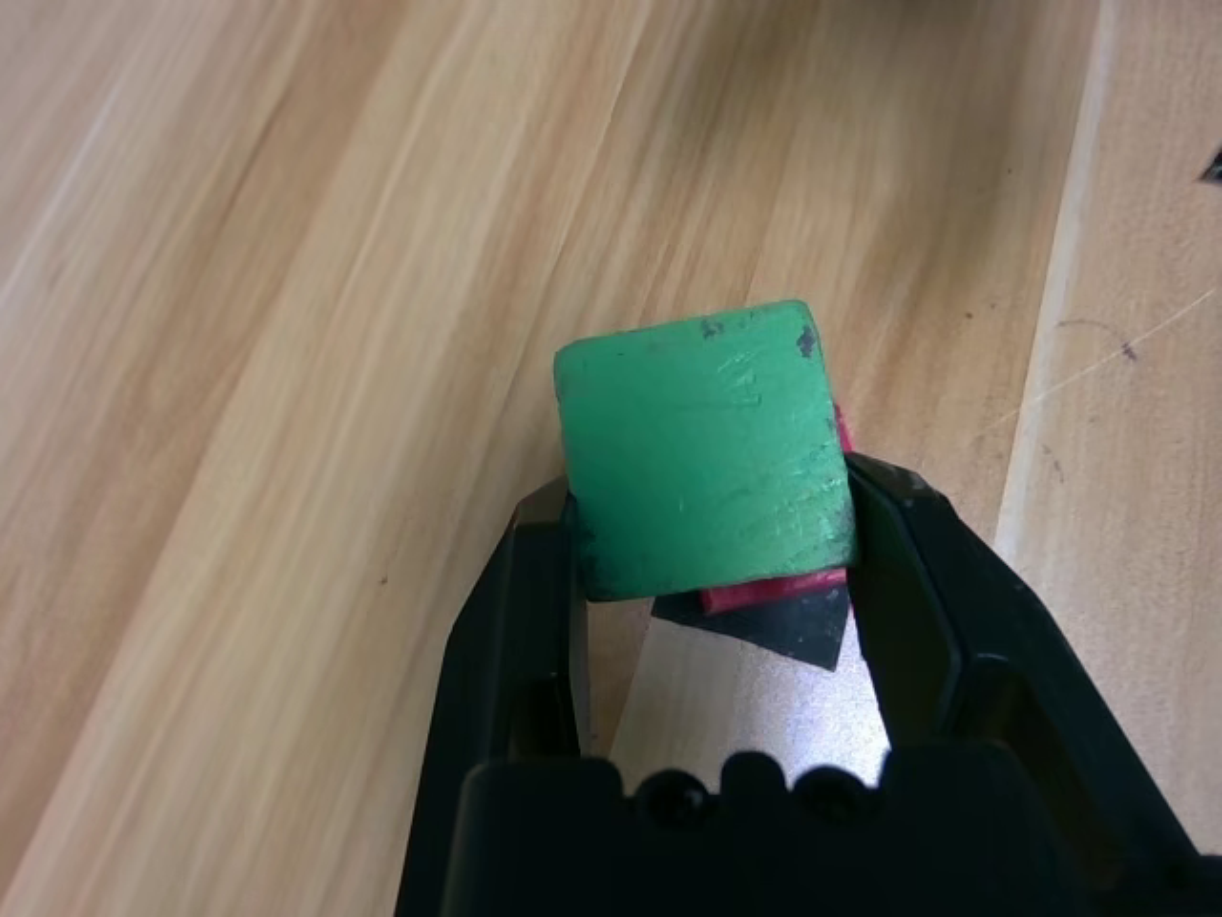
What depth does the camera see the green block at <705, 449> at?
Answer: 0.116 metres
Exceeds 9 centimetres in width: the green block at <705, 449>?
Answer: no
